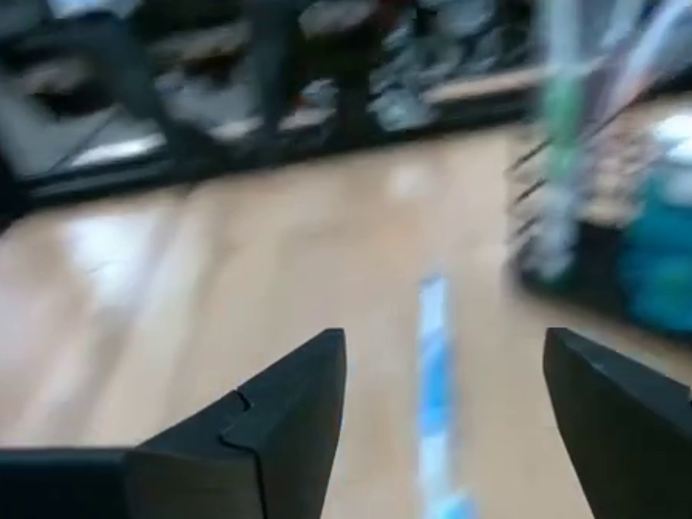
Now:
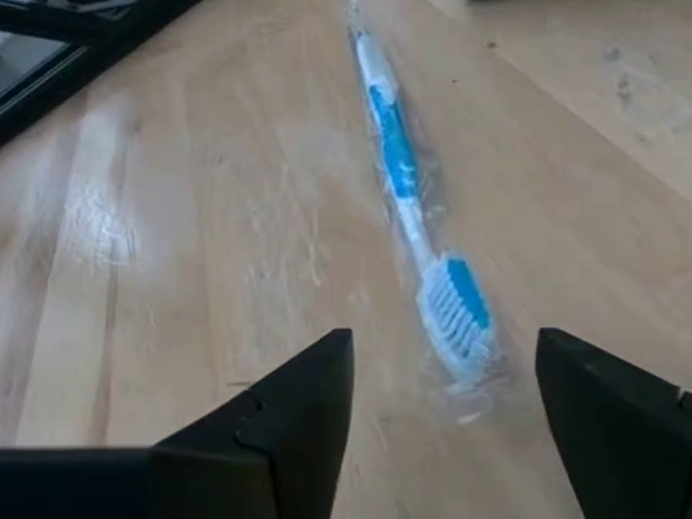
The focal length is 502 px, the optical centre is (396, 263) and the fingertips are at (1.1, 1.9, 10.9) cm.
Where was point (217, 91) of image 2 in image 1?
[307, 257]
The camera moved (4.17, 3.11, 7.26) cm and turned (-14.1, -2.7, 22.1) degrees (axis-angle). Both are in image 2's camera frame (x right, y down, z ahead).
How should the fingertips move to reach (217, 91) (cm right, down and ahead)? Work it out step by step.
Match in image 1: (307, 257)
Lens distortion: small
Corrected for the turn = (307, 257) rotated by (14.1, 2.7, -22.1) degrees = (309, 165)
Shift in x = 309 - 217 = 92 px
Pixels from centre = 309 - 396 = -87 px
Depth = (focal length · move right - pixels from centre · move ahead) / shift = (502 · 4.17 - (-87) · 7.26) / 92 = (2093.34 - (-631.62)) / 92 = 2724.96 / 92 = 29.6 cm
Right of the camera ≈ -10.7 cm
Down from the camera ≈ -10.2 cm
Offset = (right, down, depth) - fingertips = (-10.7, -10.2, 29.6) - (1.1, 1.9, 10.9) = (-11.8, -12.1, 18.7) cm
Between the fingers? no
